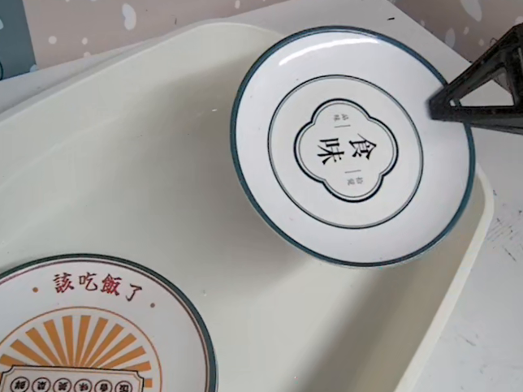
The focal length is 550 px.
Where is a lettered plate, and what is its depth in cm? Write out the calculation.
Location: (356, 174)
Edges: (293, 36), (407, 258)
Apparent span = √((407 − 293)² + (258 − 36)²) = 250 px
Actual span ≈ 17.4 cm
Depth = focal length × actual span ÷ apparent span = 550 × 17.4 ÷ 250 = 38.3 cm
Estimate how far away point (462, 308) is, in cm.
50.8
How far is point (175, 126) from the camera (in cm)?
50.6
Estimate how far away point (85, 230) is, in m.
0.447
